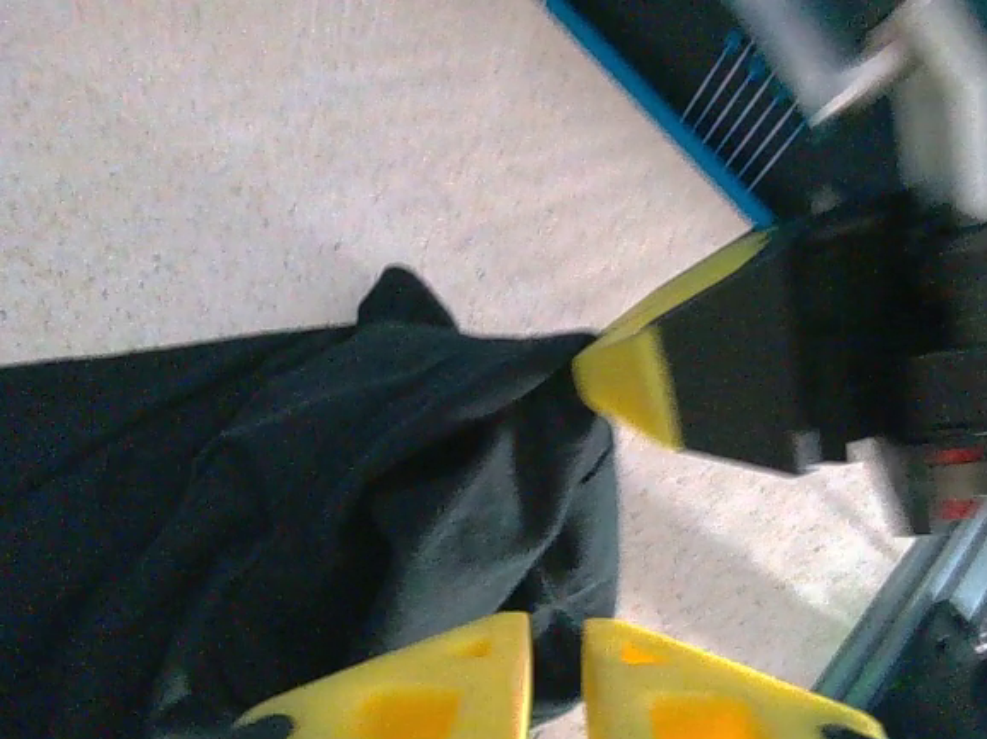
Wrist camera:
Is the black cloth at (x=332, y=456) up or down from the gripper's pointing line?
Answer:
down
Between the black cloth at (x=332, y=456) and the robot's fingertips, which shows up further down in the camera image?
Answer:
the robot's fingertips
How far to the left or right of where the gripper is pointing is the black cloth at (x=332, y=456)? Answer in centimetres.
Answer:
left: 7.8 centimetres
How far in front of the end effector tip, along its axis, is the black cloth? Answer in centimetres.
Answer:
12.9 centimetres
